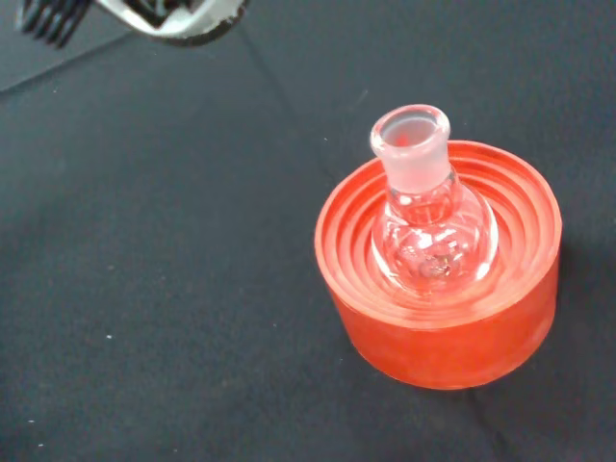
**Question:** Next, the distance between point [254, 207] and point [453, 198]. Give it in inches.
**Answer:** Around 5.7 inches, point to point.

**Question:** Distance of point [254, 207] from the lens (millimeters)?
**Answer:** Somewhere near 333 millimeters.

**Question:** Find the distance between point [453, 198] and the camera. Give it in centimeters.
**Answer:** It's about 21.6 centimeters away.

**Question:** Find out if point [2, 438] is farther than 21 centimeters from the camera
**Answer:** yes

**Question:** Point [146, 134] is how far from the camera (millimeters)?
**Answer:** Depth: 404 millimeters.

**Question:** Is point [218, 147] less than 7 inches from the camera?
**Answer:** no

